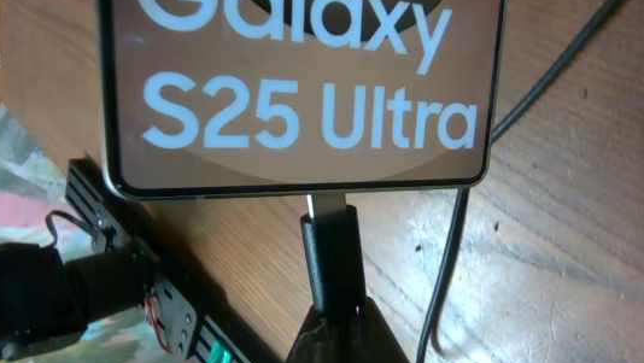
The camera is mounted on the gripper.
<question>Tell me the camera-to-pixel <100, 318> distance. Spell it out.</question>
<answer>thirty-five centimetres</answer>
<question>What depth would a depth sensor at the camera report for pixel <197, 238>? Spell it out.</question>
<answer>thirty-eight centimetres</answer>
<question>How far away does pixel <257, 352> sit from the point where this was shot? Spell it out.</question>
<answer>thirty-three centimetres</answer>
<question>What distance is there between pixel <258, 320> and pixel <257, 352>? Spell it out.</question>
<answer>three centimetres</answer>
